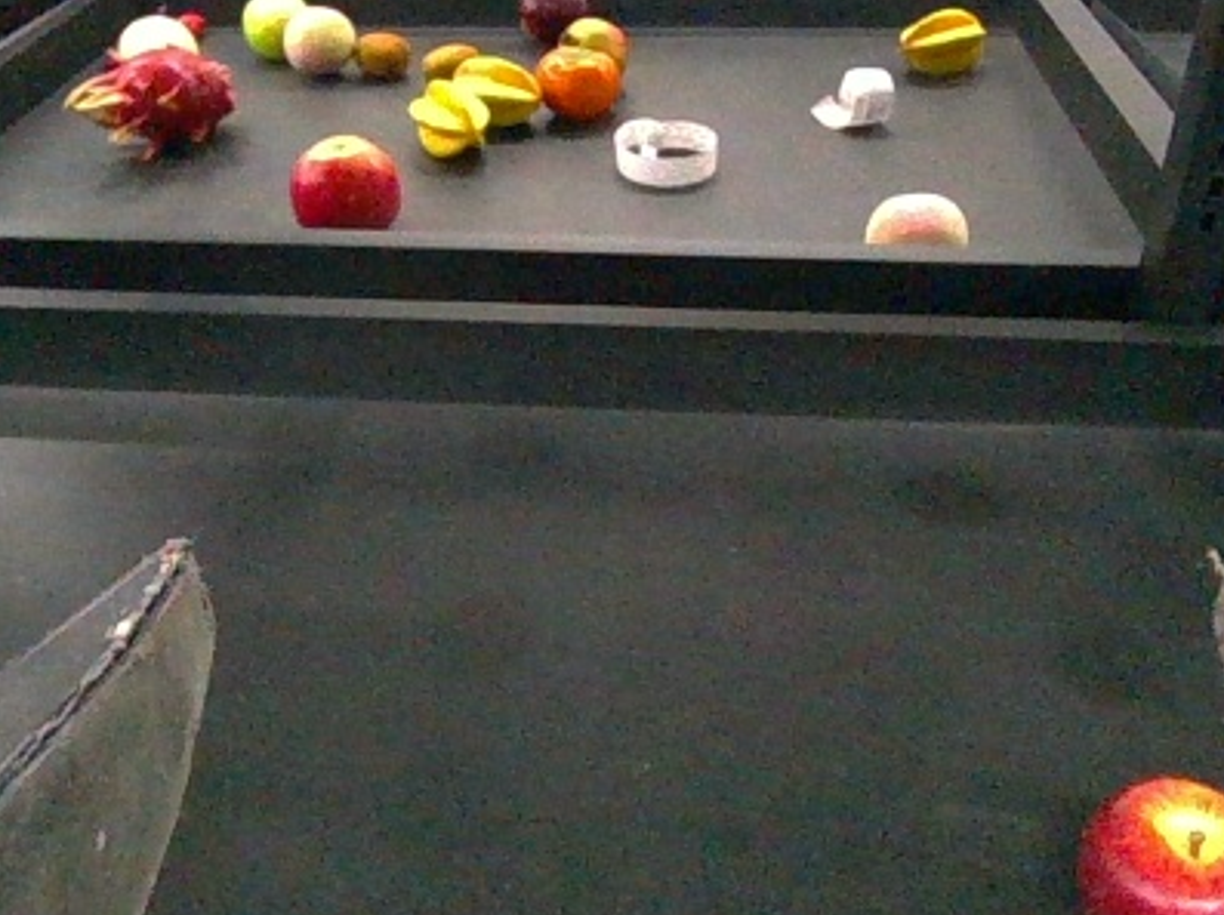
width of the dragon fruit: 9.3 cm
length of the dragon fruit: 13.1 cm
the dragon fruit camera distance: 118.8 cm
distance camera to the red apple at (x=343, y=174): 104.3 cm
